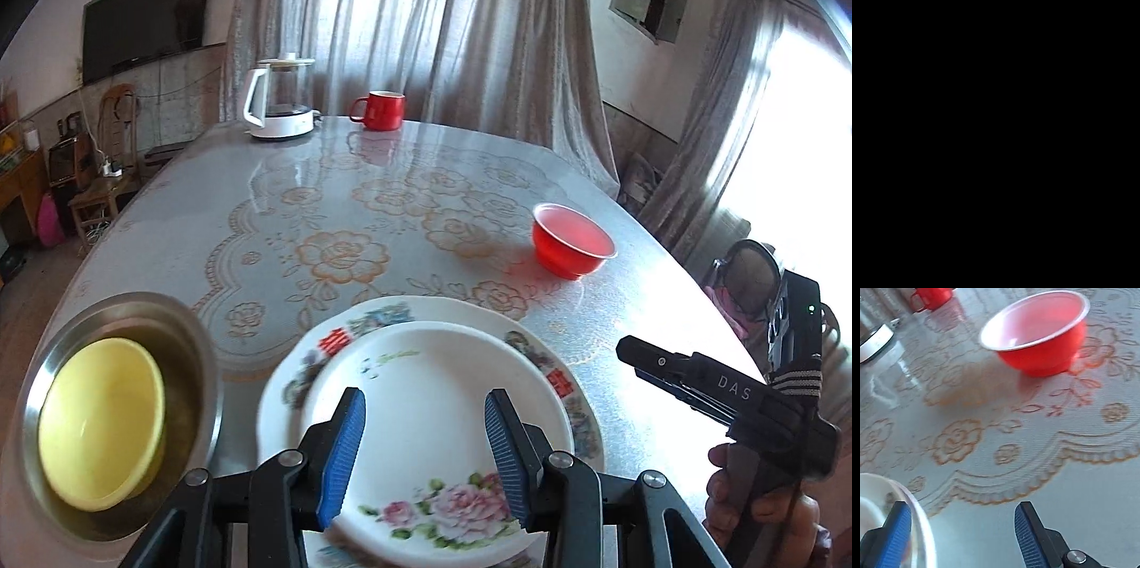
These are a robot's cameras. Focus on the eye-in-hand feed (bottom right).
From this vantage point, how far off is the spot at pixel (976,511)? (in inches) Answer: 7.1 inches.
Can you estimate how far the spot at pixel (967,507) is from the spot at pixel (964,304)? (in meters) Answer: 0.500 meters.
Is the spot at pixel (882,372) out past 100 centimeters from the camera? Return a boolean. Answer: False
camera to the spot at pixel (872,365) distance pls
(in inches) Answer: 22.5 inches.
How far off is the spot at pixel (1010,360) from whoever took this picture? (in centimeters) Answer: 23.1 centimeters.
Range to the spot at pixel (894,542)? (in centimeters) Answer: 8.4 centimeters.
